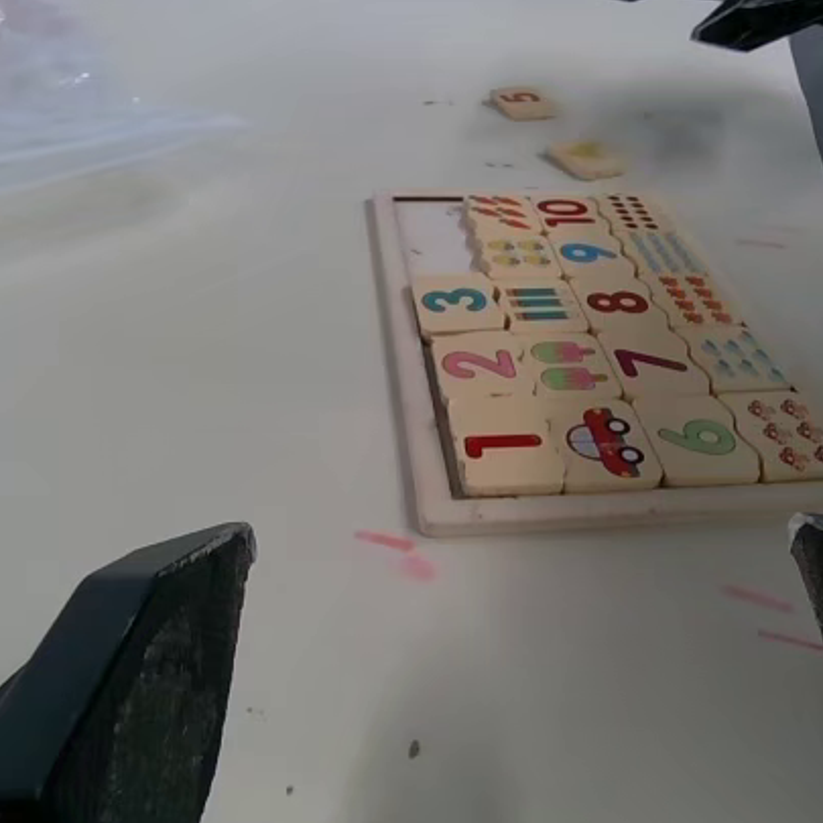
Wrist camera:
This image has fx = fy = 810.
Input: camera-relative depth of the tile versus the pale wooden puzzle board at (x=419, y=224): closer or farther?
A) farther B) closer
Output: B
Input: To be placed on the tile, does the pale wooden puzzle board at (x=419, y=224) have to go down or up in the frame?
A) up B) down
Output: B
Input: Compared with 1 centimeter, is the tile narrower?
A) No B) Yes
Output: A
